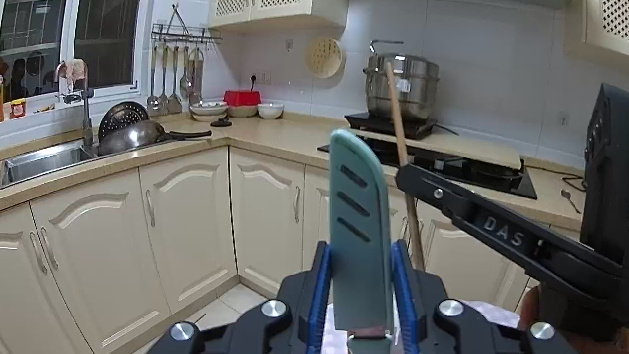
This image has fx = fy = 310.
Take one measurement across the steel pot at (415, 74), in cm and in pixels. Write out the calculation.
True size ≈ 27.1 cm
Opposite edges: (365, 75), (437, 86)
Size in pixels = √((437 - 365)² + (86 - 75)²) = 73 px
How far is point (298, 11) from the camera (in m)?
1.193
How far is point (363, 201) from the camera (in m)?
0.109
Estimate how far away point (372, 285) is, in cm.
11.1
